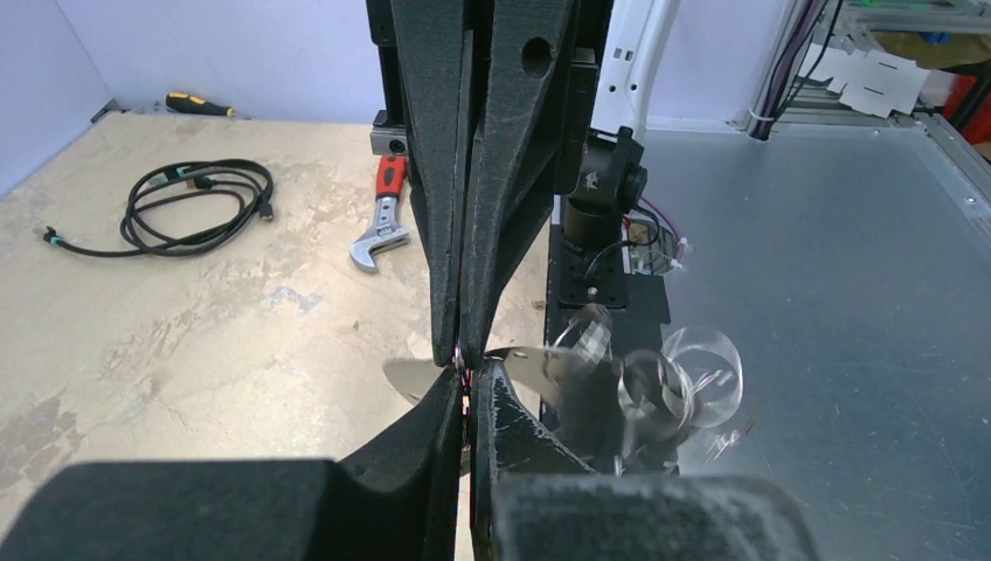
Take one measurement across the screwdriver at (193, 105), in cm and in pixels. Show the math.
True size ≈ 10.3 cm
Edges: (165, 97), (228, 116)
Apparent size = sqrt((228 - 165)^2 + (116 - 97)^2) = 66 px
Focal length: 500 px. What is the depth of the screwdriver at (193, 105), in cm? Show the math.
Depth = focal length * true size / apparent size = 500 * 10.3 / 66 = 78.0 cm
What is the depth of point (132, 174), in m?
0.678
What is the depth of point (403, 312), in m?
0.515
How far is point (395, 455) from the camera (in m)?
0.082
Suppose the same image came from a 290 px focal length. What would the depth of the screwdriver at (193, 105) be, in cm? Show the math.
Depth = focal length * true size / apparent size = 290 * 10.3 / 66 = 45.3 cm
